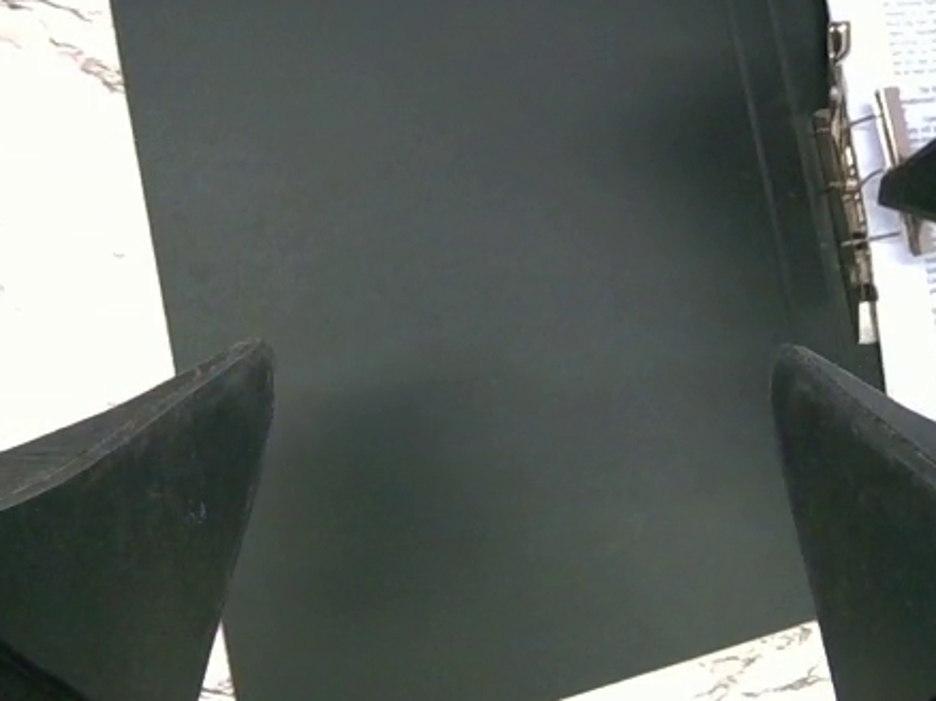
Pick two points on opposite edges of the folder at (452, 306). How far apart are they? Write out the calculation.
Real span ≈ 27.4 cm
Edge pixels: (177, 355), (867, 234)
Span in pixels = √((867 − 177)² + (355 − 234)²) = 701 px
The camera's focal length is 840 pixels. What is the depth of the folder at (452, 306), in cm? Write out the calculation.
Depth = focal length × real span / span in pixels = 840 × 27.4 / 701 = 32.8 cm
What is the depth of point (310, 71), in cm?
30.9
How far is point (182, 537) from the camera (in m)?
0.113
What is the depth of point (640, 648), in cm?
32.0
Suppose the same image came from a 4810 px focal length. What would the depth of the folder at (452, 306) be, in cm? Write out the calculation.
Depth = focal length × real span / span in pixels = 4810 × 27.4 / 701 = 188.0 cm
